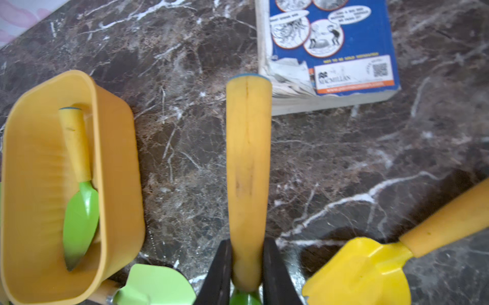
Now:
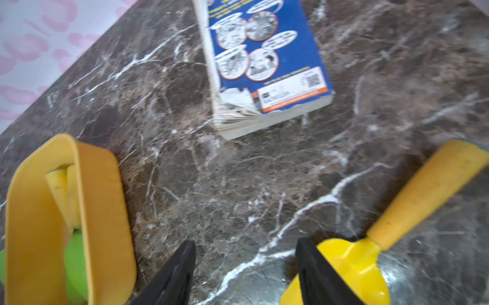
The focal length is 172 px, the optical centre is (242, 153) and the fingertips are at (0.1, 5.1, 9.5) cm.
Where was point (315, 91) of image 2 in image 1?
[380, 82]
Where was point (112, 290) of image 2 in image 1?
[124, 249]
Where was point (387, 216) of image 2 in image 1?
[428, 226]
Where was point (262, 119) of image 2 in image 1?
[313, 101]
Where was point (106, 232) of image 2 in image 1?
[121, 188]
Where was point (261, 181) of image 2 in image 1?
[295, 166]
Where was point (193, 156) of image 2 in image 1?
[221, 125]
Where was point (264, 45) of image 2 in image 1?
[330, 16]
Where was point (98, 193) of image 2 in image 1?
[115, 145]
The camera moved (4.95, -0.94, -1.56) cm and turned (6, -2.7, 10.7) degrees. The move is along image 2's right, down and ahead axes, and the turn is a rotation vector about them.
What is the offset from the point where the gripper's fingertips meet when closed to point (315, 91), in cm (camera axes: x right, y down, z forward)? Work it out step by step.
Match in image 1: (380, 82)
Lens distortion: small
With the camera's turn undone = (380, 82) rotated by (-6, 2.7, -10.7) degrees = (373, 75)
Shift in x = 373 - 315 = 58 px
Pixels from centre = 373 - 242 = 131 px
Depth = (focal length * move right - pixels from centre * move ahead) / shift = (172 * 4.95 - 131 * (-1.56)) / 58 = (851.4 - (-204.36)) / 58 = 1055.76 / 58 = 18.2 cm
Right of the camera ≈ 7.8 cm
Down from the camera ≈ -6.2 cm
Offset = (right, down, depth) - fingertips = (7.8, -6.2, 18.2) - (0.1, 5.1, 9.5) = (7.7, -11.3, 8.7) cm
Would the fingertips close on that exact spot? no
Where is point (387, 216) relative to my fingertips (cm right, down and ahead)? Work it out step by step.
Match in image 1: (428, 226)
Lens distortion: small
With the camera's turn undone = (428, 226) rotated by (-6, 2.7, -10.7) degrees = (469, 212)
Shift in x = 469 - 387 = 82 px
Pixels from centre = 469 - 242 = 227 px
Depth = (focal length * move right - pixels from centre * move ahead) / shift = (172 * 4.95 - 227 * (-1.56)) / 82 = (851.4 - (-354.12)) / 82 = 1205.52 / 82 = 14.7 cm
Right of the camera ≈ 12.5 cm
Down from the camera ≈ 5.0 cm
Offset = (right, down, depth) - fingertips = (12.5, 5.0, 14.7) - (0.1, 5.1, 9.5) = (12.4, -0.1, 5.2) cm
Would the fingertips close on that exact spot? no
